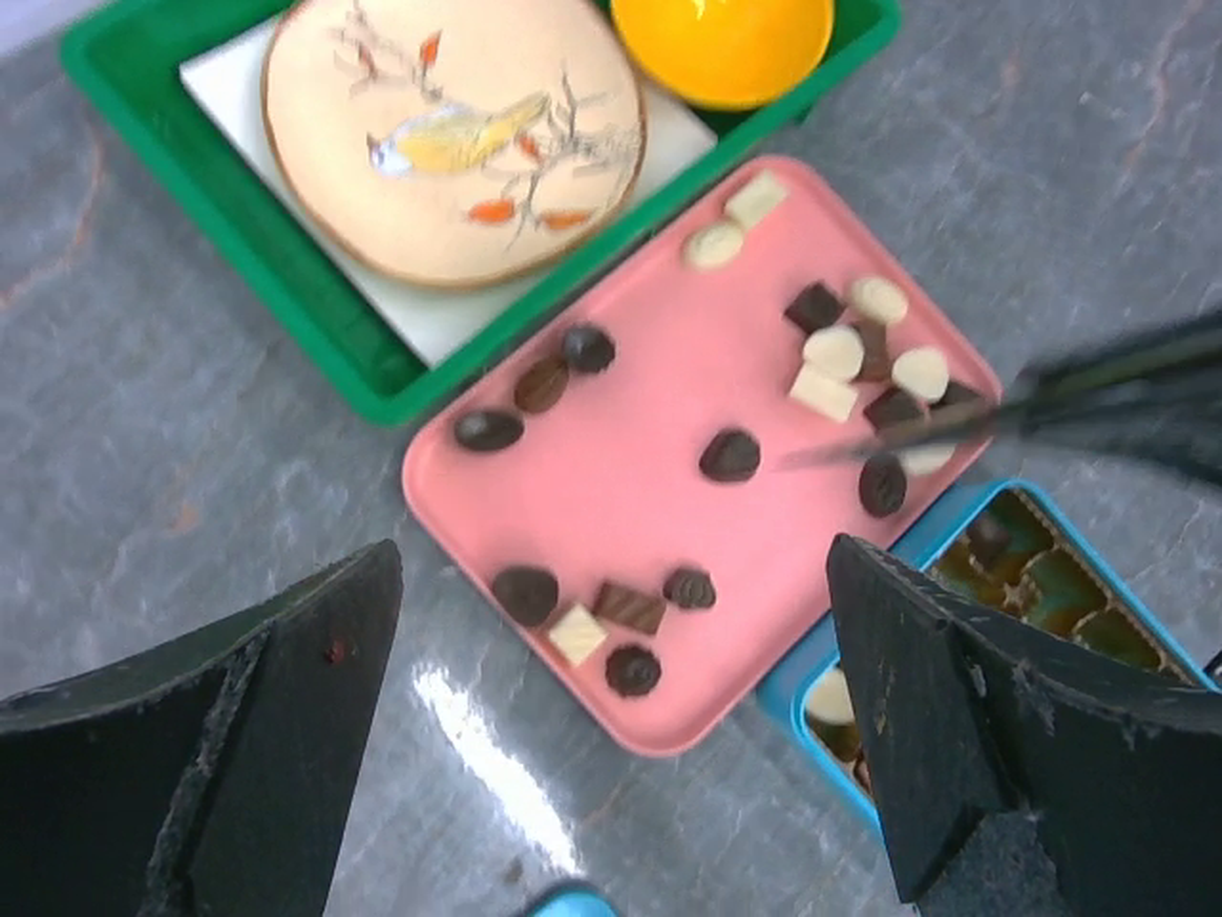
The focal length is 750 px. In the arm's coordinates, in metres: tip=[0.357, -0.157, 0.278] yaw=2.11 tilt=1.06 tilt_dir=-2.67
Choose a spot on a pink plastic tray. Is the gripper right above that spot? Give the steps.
Pink plastic tray: at (596, 497)
Going straight down, the gripper lands at: (566, 579)
Offset right in the image ≈ 0.016 m
Offset up in the image ≈ 0.045 m
Image right, in the arm's axes = (cos(yaw), sin(yaw)) = (cos(2.11), sin(2.11)) = (-0.513, 0.858)
Image up, in the arm's axes = (-sin(yaw), cos(yaw)) = (-0.858, -0.513)
Move = offset right × image right + offset up × image up = 0.016 × (-0.513, 0.858) + 0.045 × (-0.858, -0.513) = (-0.047, -0.009) m
Target = tip + move = (0.357, -0.157) + (-0.047, -0.009) = (0.310, -0.166) m
Distance to move = √((-0.047)² + (-0.009)²) = 0.048 m
Lined up (within 0.02 m)? 0.048 ≥ 0.02, so no
